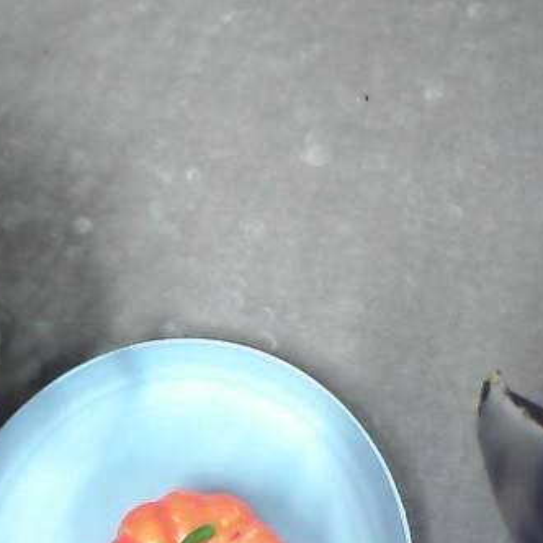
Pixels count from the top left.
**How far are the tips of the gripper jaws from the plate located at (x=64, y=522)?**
0.242 m

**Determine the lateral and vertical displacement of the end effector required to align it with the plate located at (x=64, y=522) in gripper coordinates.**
left 0.074 m, down 0.166 m

